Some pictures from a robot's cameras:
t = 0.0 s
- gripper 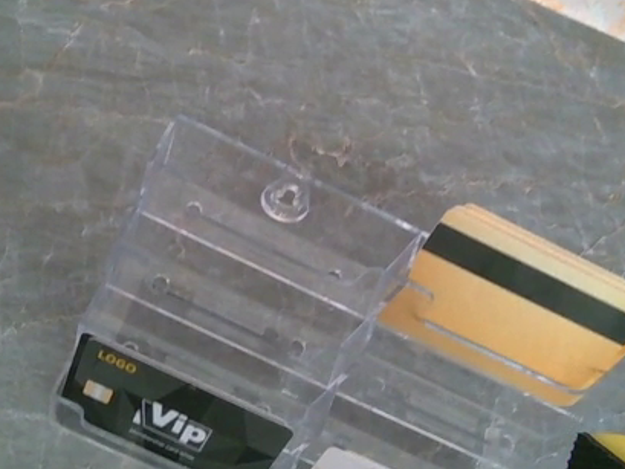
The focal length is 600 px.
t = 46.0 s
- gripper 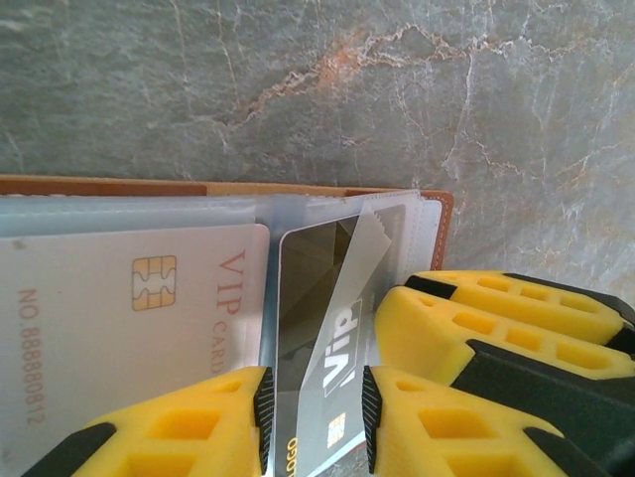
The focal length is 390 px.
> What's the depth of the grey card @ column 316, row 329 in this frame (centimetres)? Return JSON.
{"result_cm": 11.2}
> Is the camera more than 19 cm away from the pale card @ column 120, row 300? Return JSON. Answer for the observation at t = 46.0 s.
{"result": false}
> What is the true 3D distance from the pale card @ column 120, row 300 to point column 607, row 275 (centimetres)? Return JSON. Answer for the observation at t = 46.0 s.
{"result_cm": 38.7}
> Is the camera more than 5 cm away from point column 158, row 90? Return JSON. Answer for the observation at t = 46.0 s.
{"result": true}
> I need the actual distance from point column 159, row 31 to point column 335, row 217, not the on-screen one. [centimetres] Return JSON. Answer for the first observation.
{"result_cm": 19.9}
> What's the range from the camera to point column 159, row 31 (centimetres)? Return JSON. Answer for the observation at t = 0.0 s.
{"result_cm": 35.5}
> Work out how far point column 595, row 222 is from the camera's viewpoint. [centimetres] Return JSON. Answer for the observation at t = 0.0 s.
{"result_cm": 40.1}
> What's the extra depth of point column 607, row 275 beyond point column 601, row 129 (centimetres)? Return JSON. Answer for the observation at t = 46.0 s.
{"result_cm": 10.2}
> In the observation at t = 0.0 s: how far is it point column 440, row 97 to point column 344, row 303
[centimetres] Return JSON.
{"result_cm": 21.6}
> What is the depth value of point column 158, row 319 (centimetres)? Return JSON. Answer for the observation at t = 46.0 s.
{"result_cm": 8.3}
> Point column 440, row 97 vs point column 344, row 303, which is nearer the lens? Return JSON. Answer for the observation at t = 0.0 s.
{"result": "point column 344, row 303"}
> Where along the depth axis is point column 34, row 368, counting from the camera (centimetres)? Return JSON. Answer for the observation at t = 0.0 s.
{"result_cm": 25.1}
